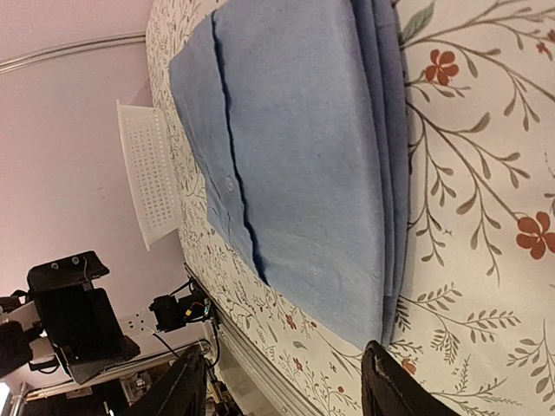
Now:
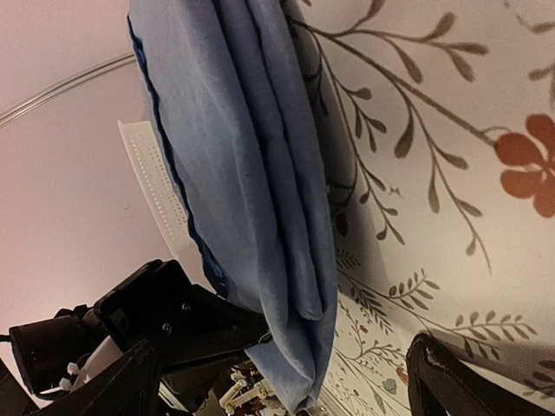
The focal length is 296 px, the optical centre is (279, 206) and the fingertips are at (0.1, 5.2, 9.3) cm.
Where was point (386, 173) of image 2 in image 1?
[445, 221]
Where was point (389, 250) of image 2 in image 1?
[429, 268]
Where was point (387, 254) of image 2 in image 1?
[426, 271]
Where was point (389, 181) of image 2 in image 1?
[446, 226]
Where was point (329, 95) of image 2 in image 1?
[418, 161]
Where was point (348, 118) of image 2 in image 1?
[428, 180]
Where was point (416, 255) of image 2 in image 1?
[450, 273]
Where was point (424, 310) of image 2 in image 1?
[445, 311]
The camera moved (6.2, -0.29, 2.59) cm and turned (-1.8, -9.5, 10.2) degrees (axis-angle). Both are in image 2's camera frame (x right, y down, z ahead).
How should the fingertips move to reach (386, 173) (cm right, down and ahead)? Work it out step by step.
In image 1: (445, 221)
Lens distortion: too large to triangulate
Estimated depth ≈ 7.7 cm
Right of the camera = (x − centre x) × depth / focal length = (386 − 279) × 7.7 / 296 = 2.8 cm
Down from the camera = (y − centre y) × depth / focal length = (173 − 206) × 7.7 / 296 = -0.9 cm
Offset = (right, down, depth) − fingertips = (2.8, -0.9, 7.7) − (0.1, 5.2, 9.3) = (2.7, -6.1, -1.6) cm
Is that point where the fingertips would close? no
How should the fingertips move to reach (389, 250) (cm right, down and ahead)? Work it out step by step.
In image 1: (429, 268)
Lens distortion: too large to triangulate
Estimated depth ≈ 9.0 cm
Right of the camera ≈ 3.5 cm
Down from the camera ≈ 1.4 cm
Offset = (right, down, depth) − fingertips = (3.5, 1.4, 9.0) − (0.1, 5.2, 9.3) = (3.4, -3.8, -0.3) cm
Is that point where the fingertips would close? no
